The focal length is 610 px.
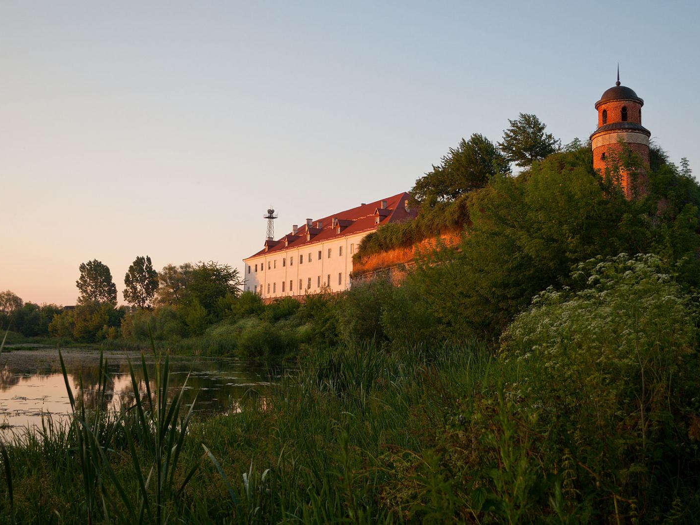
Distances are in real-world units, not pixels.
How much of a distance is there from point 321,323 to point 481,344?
1999 cm

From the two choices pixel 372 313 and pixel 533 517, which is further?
pixel 372 313

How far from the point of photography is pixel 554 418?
372 cm

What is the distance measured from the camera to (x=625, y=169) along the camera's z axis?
1445 cm

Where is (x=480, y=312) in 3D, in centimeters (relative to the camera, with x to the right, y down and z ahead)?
(301, 116, 1400)

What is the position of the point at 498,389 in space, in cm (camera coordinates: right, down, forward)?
(83, 71, 337)

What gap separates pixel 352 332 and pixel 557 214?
403 inches

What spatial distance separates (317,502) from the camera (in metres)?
3.72

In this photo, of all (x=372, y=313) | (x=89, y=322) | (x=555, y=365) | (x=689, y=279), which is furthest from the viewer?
(x=89, y=322)

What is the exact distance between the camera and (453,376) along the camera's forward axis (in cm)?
745

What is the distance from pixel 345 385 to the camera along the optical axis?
9837mm

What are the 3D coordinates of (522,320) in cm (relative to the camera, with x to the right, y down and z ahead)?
(260, 88, 913)

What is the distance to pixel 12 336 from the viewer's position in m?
37.7

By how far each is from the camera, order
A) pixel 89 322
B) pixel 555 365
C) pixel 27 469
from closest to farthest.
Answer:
1. pixel 555 365
2. pixel 27 469
3. pixel 89 322

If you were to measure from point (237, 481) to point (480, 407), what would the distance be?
2154mm

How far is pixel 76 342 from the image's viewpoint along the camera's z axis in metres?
49.5

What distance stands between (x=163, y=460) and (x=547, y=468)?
2168 millimetres

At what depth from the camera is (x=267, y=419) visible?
315 inches

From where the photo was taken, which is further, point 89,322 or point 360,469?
point 89,322

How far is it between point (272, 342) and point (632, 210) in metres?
23.1

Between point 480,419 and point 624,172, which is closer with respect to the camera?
point 480,419

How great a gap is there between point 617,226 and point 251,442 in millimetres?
9270

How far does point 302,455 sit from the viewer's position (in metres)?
5.58
